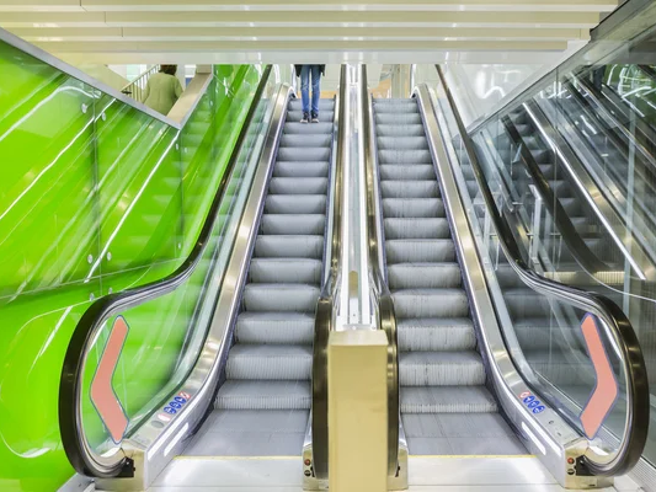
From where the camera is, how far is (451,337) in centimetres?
439

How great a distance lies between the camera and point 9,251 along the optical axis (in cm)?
222

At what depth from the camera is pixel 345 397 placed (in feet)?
5.90

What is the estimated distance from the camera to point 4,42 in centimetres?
224

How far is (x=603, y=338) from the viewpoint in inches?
97.4

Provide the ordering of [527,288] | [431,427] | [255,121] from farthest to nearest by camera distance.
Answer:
[255,121] > [527,288] > [431,427]

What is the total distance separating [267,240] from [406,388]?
7.39ft

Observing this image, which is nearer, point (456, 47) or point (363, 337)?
point (363, 337)

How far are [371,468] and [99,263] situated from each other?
6.57 ft

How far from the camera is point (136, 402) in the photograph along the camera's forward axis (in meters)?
3.35

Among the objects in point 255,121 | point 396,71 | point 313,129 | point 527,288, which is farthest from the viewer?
point 396,71

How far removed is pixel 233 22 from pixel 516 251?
260 cm

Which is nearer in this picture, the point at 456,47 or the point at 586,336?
the point at 586,336

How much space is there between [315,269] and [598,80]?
9.62ft

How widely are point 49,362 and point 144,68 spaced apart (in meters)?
9.20

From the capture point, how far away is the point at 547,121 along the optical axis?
4332mm

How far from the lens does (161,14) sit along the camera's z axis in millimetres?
3502

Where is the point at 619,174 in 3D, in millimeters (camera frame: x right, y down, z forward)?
(1838, -454, 3180)

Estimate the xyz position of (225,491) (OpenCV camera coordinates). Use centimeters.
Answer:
(-53, 128, 269)

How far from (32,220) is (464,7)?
2.77m

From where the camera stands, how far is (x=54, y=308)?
101 inches

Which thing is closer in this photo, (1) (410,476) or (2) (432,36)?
(1) (410,476)

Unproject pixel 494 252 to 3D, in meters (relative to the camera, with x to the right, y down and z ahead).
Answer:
(1.51, 0.06, 4.62)
